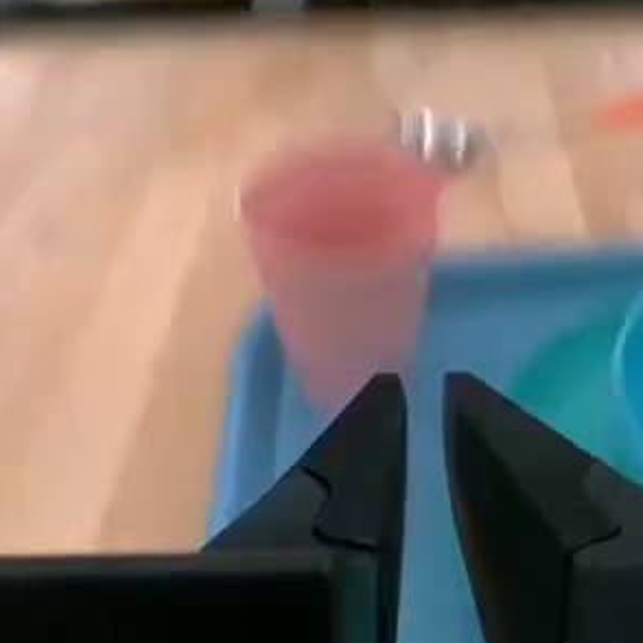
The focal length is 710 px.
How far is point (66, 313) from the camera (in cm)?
38.7
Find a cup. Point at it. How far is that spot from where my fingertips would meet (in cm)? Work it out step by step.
Where the fingertips would meet: pixel (417, 396), depth ≈ 11.0 cm
Cup: pixel (344, 287), depth ≈ 25.2 cm
Forward = object depth - fingertip depth = 25.2 - 11.0 = 14.2 cm
Right of the fingertips ≈ -1.3 cm
Down from the fingertips ≈ -1.4 cm
Straight-line distance = sqrt(forward^2 + right^2 + down^2) = sqrt(14.2^2 + (-1.3)^2 + (-1.4)^2) = 14.3 cm
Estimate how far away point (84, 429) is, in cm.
32.8
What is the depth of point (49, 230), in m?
0.445
